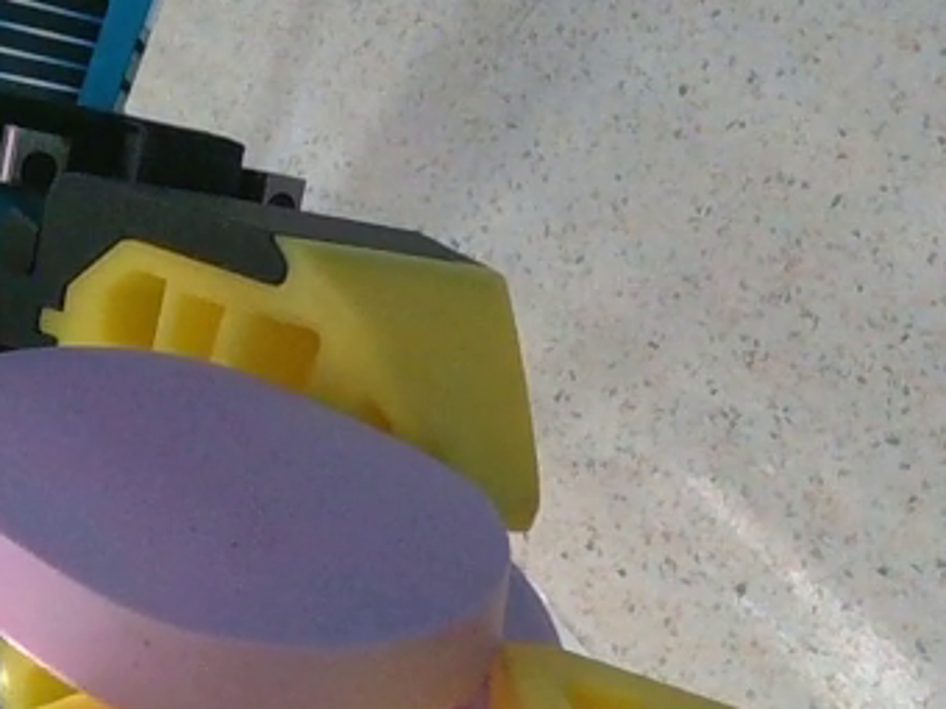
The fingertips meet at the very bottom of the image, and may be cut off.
For alignment with the lid at (201,549), is a left correction of the hand required? Yes or no?
Answer: yes
Compute the depth of the lid at (201,549) in camera coordinates. Use inches. Leave out the unit.
Answer: 3.2
on the wrist cam picture how far up or down is the lid at (201,549) from where the fingers aim
Use inches. Leave out the unit. Count up as positive.
Answer: 0.7
